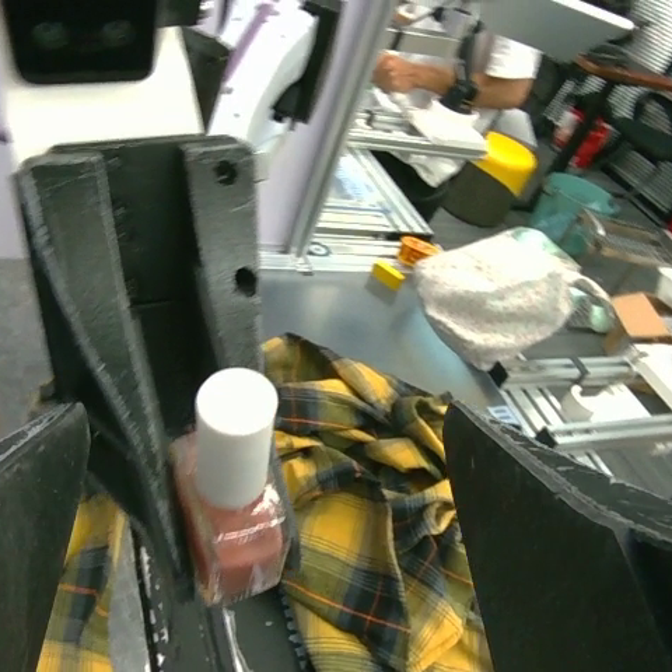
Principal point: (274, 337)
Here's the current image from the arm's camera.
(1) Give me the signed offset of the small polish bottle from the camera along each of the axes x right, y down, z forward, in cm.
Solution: [-0.9, 3.7, 13.3]
